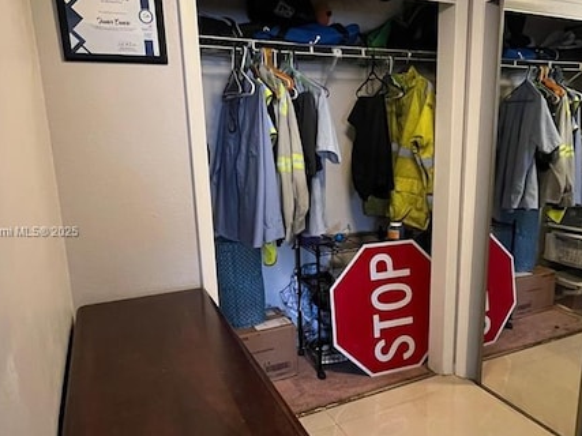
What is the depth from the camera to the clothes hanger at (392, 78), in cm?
275.3
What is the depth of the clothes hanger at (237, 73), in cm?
232.8
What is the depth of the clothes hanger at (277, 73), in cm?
237.1
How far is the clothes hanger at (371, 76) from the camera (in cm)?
280.5
